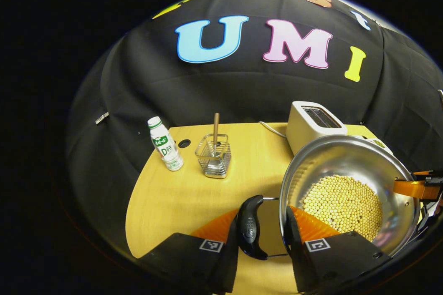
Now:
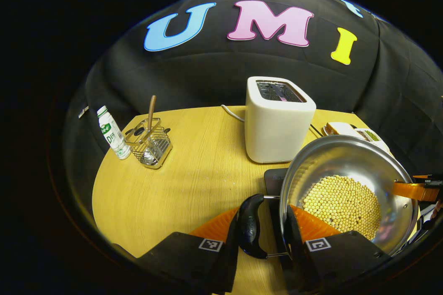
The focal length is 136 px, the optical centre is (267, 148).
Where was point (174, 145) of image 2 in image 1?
[232, 157]
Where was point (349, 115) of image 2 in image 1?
[360, 127]
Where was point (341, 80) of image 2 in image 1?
[352, 96]
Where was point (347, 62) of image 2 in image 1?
[357, 79]
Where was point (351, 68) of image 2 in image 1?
[361, 83]
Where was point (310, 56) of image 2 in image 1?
[329, 77]
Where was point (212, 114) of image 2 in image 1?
[255, 130]
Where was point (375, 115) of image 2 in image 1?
[381, 125]
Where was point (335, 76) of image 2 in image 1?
[348, 93]
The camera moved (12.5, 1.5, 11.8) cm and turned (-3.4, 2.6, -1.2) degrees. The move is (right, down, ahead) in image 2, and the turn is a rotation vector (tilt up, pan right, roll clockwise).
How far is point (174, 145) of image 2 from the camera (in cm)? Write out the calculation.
Match in image 1: (232, 157)
Lens distortion: too large to triangulate
Depth ≈ 31.5 cm
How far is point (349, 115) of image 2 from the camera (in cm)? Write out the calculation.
Match in image 1: (360, 127)
Lens distortion: too large to triangulate
Depth ≈ 54.4 cm
